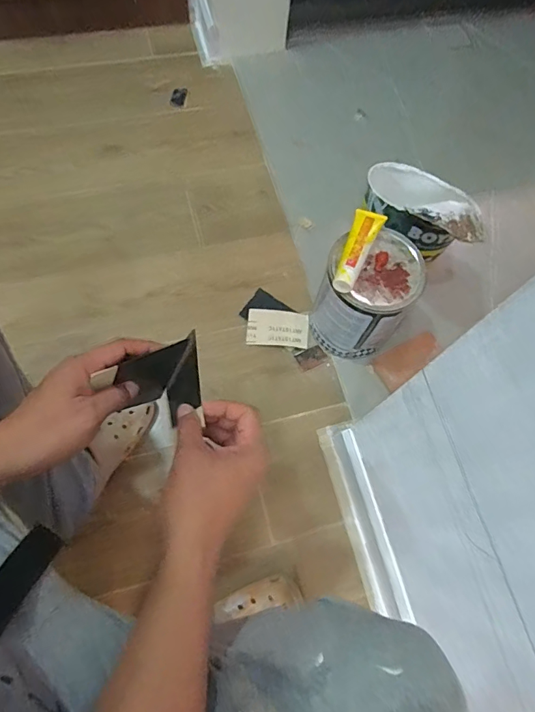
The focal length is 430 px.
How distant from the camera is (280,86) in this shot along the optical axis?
4.036 ft

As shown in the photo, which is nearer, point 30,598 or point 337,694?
point 337,694

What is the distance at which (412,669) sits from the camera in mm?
309

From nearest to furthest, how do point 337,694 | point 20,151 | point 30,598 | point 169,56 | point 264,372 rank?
point 337,694 < point 30,598 < point 264,372 < point 20,151 < point 169,56

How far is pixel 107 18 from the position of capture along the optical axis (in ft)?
3.771

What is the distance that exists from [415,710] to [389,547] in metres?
0.383

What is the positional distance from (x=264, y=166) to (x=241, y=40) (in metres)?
0.441

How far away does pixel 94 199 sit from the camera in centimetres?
98.8

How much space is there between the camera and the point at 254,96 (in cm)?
125.8

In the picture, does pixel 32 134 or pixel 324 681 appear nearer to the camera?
pixel 324 681

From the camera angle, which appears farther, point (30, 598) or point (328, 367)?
point (328, 367)

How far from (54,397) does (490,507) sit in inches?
15.19

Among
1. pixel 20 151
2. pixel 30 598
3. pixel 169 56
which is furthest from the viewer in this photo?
pixel 169 56

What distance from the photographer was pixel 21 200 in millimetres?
972

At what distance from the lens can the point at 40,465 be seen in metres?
0.350

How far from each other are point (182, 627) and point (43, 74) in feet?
4.512

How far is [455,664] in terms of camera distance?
50.0 cm

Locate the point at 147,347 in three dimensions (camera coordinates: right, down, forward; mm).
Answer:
(-112, -8, 408)

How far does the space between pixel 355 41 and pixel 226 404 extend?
121.6 cm

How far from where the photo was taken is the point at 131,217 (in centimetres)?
98.6

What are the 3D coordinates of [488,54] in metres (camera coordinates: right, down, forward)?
(0.633, -0.863, 1.218)

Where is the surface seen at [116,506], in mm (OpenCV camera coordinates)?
(-255, 254, 737)

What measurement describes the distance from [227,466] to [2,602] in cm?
19.9
